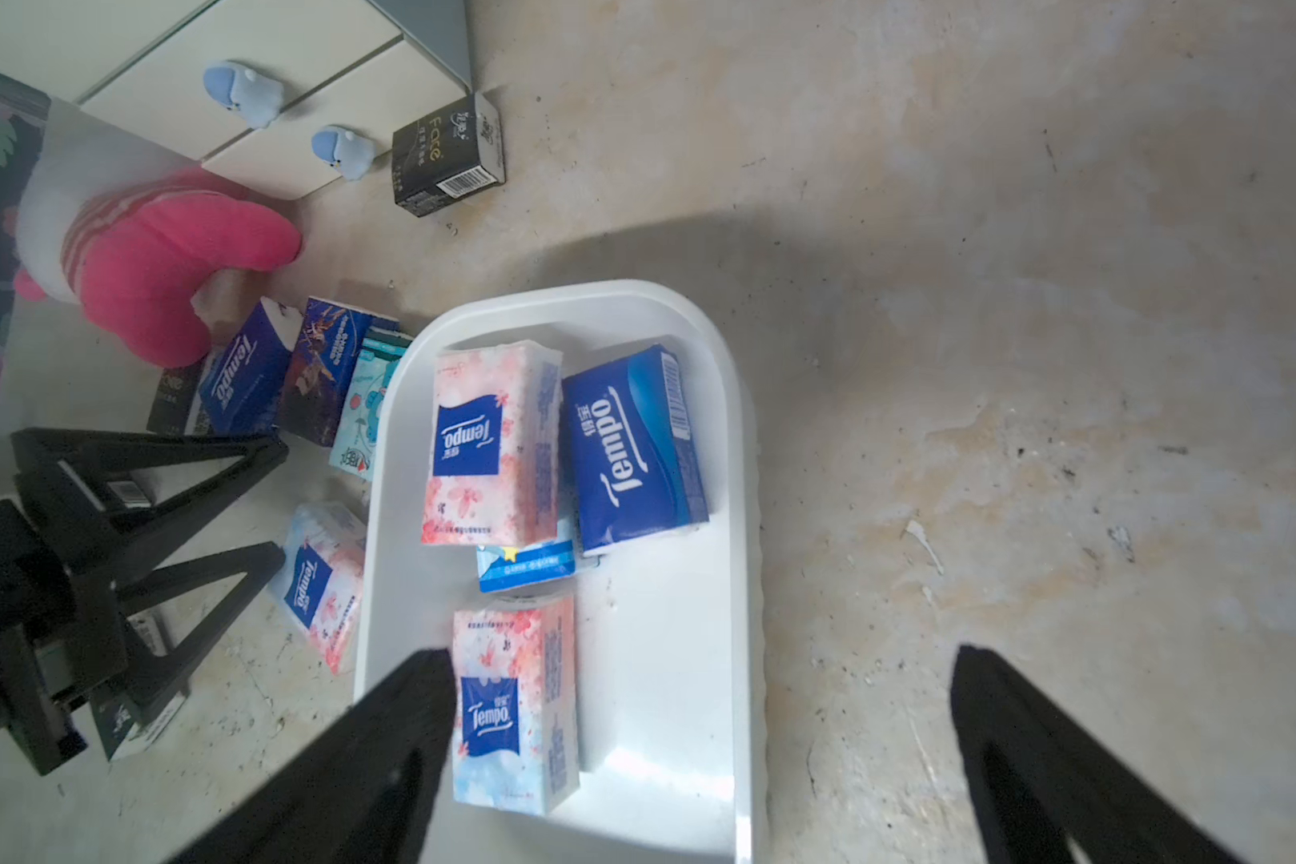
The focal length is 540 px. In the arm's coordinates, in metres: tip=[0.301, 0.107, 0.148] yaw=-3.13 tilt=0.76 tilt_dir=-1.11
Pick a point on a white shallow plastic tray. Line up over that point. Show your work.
White shallow plastic tray: pixel (671, 636)
Going straight down, the gripper lands at: (811, 577)
Offset right in the picture: about -0.062 m
Offset up in the picture: about -0.027 m
Picture right, in the arm's axes = (cos(yaw), sin(yaw)) = (cos(-3.13), sin(-3.13)) = (-1.000, -0.012)
Picture up, in the arm's axes = (-sin(yaw), cos(yaw)) = (0.012, -1.000)
Move = offset right * picture right + offset up * picture up = -0.062 * (-1.000, -0.012) + (-0.027) * (0.012, -1.000) = (0.062, 0.028) m
New position = tip + move = (0.301, 0.107) + (0.062, 0.028) = (0.363, 0.135) m
Distance to move = sqrt(0.062^2 + 0.028^2) = 0.068 m
Lined up before the move (within 0.02 m)? 0.068 >= 0.02, so no
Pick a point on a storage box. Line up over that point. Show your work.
Storage box: pixel (447, 150)
Going straight down, the gripper lands at: (811, 577)
Offset right in the picture: about -0.189 m
Offset up in the picture: about 0.207 m
Picture right, in the arm's axes = (cos(yaw), sin(yaw)) = (cos(-3.13), sin(-3.13)) = (-1.000, -0.012)
Picture up, in the arm's axes = (-sin(yaw), cos(yaw)) = (0.012, -1.000)
Move = offset right * picture right + offset up * picture up = -0.189 * (-1.000, -0.012) + 0.207 * (0.012, -1.000) = (0.191, -0.205) m
New position = tip + move = (0.301, 0.107) + (0.191, -0.205) = (0.492, -0.098) m
Distance to move = sqrt(0.191^2 + (-0.205)^2) = 0.280 m
Lined up before the move (within 0.02 m)? 0.280 >= 0.02, so no
